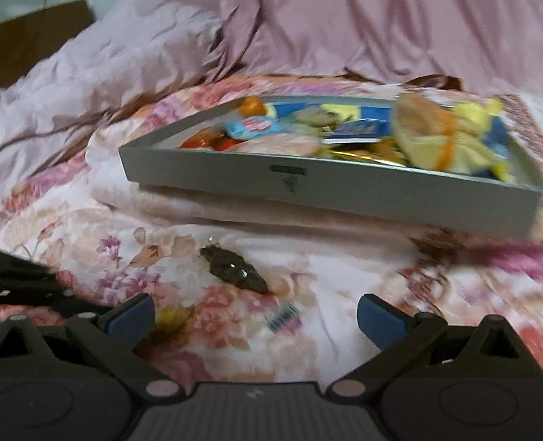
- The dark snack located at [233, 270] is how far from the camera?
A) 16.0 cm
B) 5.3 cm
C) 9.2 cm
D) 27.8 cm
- D) 27.8 cm
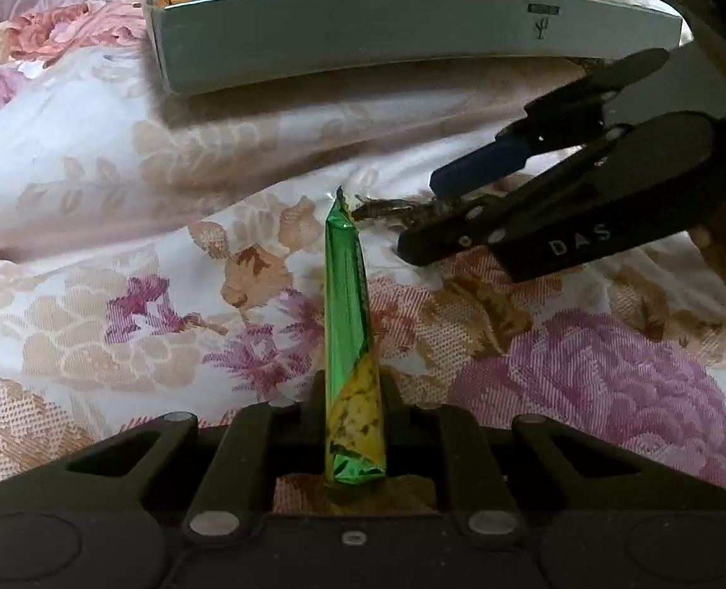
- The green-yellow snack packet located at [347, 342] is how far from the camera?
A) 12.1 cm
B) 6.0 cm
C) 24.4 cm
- A) 12.1 cm
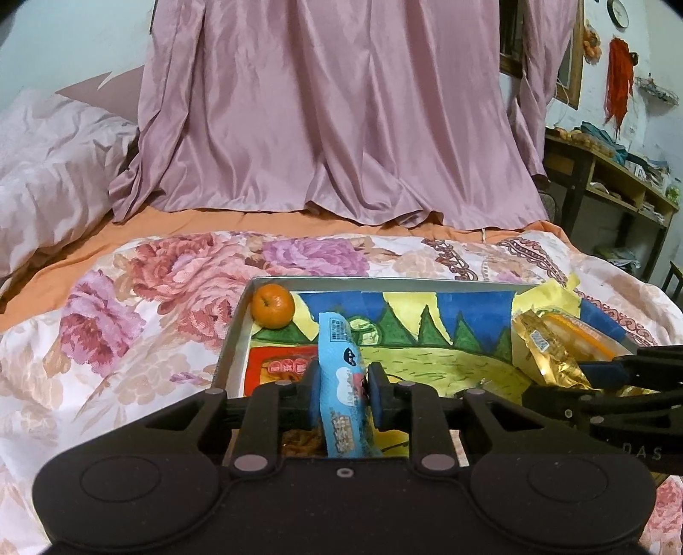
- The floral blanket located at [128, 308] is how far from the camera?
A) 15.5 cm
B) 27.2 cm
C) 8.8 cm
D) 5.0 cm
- B) 27.2 cm
